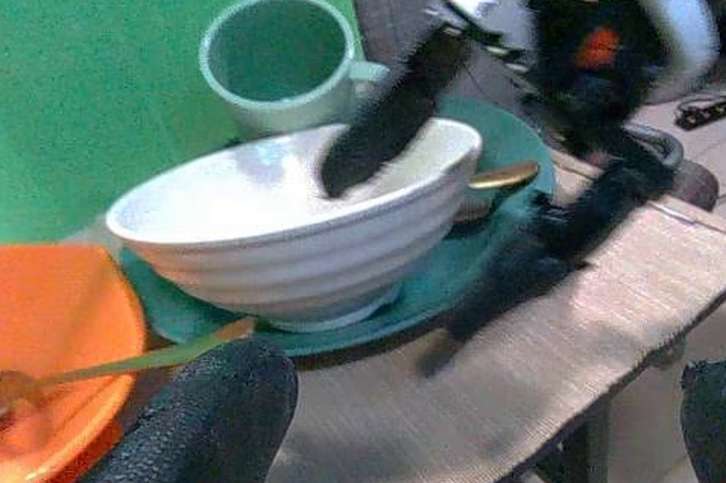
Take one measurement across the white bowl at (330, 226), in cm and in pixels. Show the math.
Physical size ≈ 12.0 cm
Edges: (152, 265), (462, 198)
Apparent size = √((462 - 152)² + (265 - 198)²) = 317 px
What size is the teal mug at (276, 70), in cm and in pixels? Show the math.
Physical size ≈ 7.8 cm
Edges: (226, 105), (347, 21)
Apparent size = √((347 - 226)² + (105 - 21)²) = 147 px
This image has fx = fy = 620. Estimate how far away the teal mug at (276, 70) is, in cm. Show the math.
Distance = focal length · physical size / apparent size = 620 · 7.8 / 147 = 32.9 cm
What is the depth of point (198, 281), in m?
0.220
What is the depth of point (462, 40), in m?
0.199
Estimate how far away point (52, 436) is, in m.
0.256
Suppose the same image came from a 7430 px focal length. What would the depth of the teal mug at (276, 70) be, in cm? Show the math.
Distance = focal length · physical size / apparent size = 7430 · 7.8 / 147 = 394.2 cm
